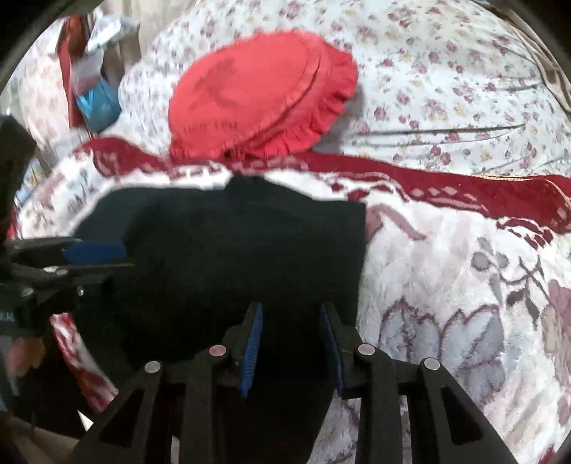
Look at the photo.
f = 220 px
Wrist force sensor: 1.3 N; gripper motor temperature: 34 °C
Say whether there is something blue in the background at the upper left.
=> Yes, there is.
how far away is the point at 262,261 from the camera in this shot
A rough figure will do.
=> 134mm
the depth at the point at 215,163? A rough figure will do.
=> 327mm
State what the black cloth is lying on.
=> The black cloth is lying on a floral-patterned cover.
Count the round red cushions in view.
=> One
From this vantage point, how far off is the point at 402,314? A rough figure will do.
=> 134mm
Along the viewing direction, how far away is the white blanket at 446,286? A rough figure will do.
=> 140mm
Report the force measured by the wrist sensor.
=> 1.3 N
